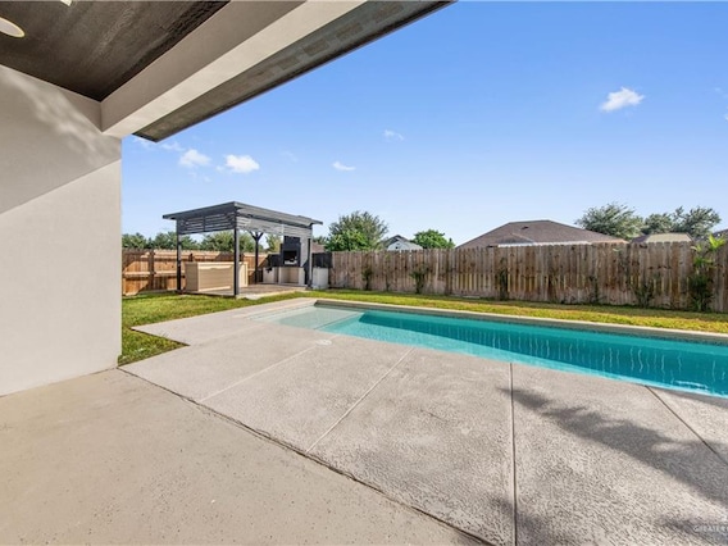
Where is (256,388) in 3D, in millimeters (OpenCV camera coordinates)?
(-1093, 1177, 2902)

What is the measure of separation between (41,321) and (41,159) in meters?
1.65

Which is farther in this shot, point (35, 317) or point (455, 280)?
point (455, 280)

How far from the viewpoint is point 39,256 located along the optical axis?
9.41ft

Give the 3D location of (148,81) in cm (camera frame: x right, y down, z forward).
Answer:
(-204, -180, 266)

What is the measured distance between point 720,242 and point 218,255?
1643cm

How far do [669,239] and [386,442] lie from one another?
26.9 metres

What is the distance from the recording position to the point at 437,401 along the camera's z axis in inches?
105

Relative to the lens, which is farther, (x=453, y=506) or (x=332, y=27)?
(x=332, y=27)

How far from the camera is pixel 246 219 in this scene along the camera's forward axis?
9807 millimetres

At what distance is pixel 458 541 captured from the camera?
1.33 m

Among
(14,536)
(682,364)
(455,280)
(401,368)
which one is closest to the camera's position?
(14,536)

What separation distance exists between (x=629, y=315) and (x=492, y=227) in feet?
56.1

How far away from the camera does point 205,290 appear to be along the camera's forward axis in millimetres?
10710

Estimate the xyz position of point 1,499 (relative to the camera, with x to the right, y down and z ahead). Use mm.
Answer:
(-1955, 1220, 1502)

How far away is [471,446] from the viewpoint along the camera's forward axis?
2018 millimetres

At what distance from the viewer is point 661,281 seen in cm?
751

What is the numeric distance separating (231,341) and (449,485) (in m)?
3.85

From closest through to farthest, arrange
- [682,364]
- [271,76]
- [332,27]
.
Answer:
1. [332,27]
2. [271,76]
3. [682,364]

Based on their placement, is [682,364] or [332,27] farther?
[682,364]

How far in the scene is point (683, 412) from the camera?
2.49 meters

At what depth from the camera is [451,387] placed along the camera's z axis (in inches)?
117

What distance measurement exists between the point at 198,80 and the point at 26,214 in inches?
88.8
